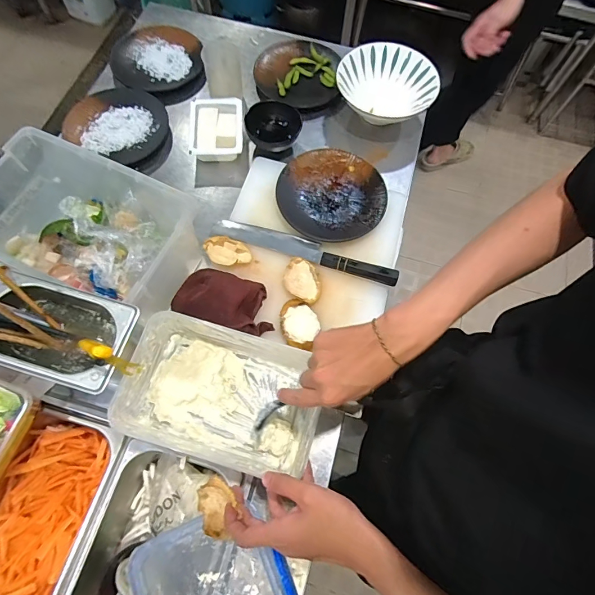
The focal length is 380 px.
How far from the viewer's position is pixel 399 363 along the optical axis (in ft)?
1.290

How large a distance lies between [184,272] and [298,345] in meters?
0.241

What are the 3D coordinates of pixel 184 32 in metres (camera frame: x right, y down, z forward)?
(-0.250, -0.584, 0.842)

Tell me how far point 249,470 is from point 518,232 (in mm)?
397

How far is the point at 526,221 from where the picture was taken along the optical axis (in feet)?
1.231

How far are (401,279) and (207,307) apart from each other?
3.585ft

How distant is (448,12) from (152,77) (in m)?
1.340

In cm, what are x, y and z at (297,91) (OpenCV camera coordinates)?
(0.1, -43.6, 80.9)

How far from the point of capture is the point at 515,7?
80.2cm

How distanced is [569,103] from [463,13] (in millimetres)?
628

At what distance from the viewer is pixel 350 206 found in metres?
0.683

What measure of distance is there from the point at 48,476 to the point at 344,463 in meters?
0.930

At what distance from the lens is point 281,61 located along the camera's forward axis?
0.818m

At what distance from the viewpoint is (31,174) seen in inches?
24.21

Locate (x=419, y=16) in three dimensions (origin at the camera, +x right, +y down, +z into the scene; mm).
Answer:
(506, -1165, 1582)

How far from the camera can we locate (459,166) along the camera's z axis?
1722 millimetres

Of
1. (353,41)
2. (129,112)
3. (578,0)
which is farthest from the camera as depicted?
(353,41)

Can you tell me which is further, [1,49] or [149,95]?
[1,49]

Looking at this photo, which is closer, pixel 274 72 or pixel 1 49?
pixel 274 72

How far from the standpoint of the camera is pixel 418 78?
0.767m

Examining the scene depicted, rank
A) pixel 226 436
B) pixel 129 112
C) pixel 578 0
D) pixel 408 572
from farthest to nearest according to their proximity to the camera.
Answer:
1. pixel 578 0
2. pixel 129 112
3. pixel 226 436
4. pixel 408 572

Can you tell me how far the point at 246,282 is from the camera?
609mm

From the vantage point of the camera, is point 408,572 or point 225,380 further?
point 225,380
